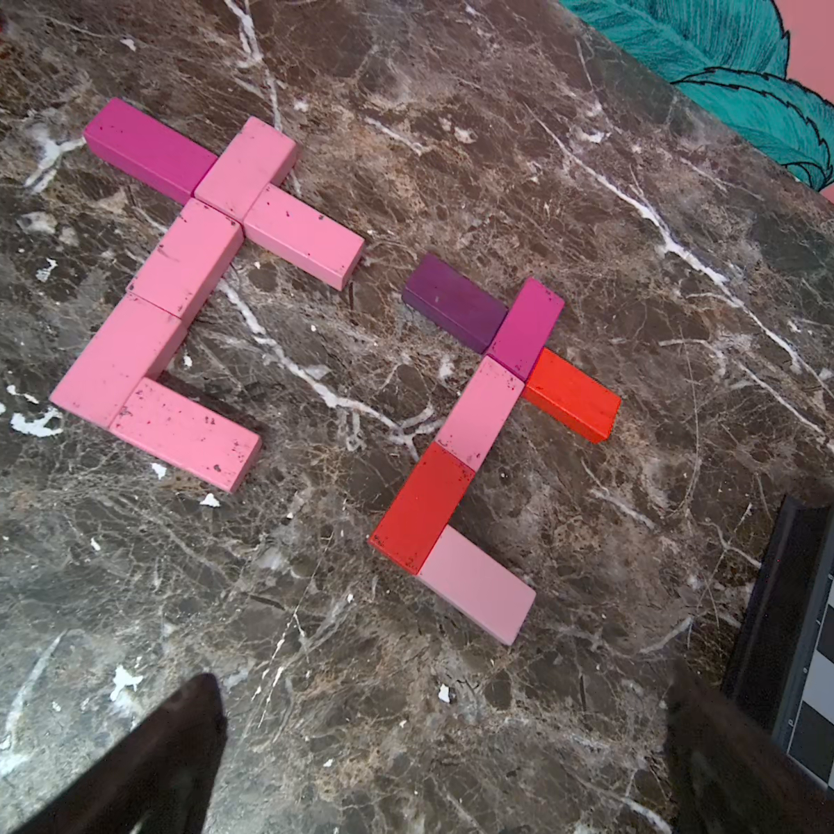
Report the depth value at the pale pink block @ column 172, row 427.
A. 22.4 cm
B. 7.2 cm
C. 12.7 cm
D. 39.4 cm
A
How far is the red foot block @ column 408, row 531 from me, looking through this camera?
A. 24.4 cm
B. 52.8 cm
A
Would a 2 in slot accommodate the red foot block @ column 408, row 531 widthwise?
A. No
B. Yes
B
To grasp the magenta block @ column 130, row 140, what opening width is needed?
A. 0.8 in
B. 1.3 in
B
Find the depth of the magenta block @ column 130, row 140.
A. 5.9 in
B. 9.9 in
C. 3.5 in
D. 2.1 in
B
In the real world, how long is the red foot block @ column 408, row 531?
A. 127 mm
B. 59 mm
B
